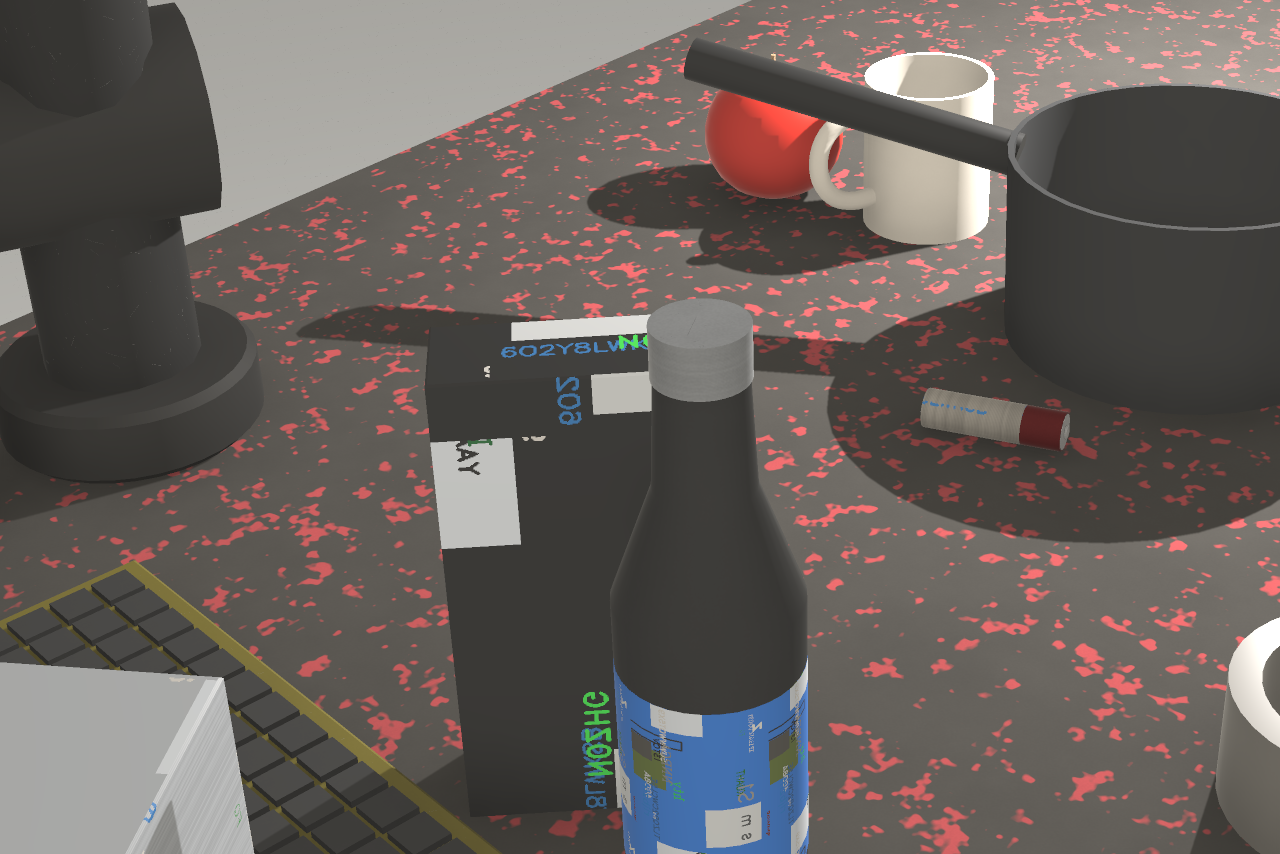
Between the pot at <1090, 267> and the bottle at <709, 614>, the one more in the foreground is the bottle.
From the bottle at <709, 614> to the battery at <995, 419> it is 15.0 in.
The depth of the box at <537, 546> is 28.7 in.
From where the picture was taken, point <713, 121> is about 47.3 in away.
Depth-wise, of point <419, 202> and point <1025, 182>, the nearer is point <1025, 182>.
